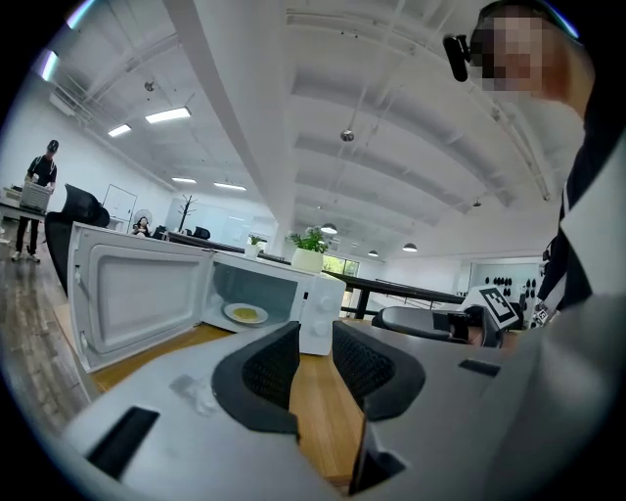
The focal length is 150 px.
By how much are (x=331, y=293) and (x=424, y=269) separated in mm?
6133

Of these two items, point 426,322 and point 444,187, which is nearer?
point 426,322

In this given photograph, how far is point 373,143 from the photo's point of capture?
252.6 centimetres

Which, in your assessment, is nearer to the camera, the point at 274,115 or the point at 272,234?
the point at 274,115

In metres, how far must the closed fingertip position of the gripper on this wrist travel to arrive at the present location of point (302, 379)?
0.322

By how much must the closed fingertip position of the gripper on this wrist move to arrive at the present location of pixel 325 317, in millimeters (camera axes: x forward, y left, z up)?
(297, -23, -142)

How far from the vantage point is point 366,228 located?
18.054 ft

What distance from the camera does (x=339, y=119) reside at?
214.9cm

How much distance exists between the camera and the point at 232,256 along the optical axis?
415mm

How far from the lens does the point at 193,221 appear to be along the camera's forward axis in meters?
4.261

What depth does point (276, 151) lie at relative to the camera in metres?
2.259

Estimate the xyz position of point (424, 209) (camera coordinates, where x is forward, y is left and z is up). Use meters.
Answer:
(4.056, -3.574, 1.310)

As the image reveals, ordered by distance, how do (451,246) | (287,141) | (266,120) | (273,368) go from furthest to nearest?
1. (451,246)
2. (287,141)
3. (266,120)
4. (273,368)

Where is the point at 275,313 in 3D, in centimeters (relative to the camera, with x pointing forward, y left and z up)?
(55.7, 15.7, -25.5)

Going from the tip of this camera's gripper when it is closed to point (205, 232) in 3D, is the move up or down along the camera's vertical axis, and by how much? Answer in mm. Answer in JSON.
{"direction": "up", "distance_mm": 351}

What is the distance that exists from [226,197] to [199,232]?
11.555 feet

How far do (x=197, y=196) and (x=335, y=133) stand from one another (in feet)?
16.774

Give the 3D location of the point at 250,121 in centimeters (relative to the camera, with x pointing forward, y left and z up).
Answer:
(124.8, 70.0, 141.6)

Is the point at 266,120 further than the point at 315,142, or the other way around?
the point at 315,142

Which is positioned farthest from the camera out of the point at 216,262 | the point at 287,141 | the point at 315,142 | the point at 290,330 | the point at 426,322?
the point at 315,142

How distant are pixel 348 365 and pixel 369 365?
24mm

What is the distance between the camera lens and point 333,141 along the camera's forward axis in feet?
8.993

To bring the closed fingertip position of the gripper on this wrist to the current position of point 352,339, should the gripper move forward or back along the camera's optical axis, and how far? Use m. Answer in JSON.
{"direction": "back", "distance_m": 0.033}

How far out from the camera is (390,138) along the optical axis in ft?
7.422

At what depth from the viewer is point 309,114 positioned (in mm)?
2134

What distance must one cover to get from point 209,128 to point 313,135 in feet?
7.125

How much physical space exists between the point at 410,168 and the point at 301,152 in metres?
2.620
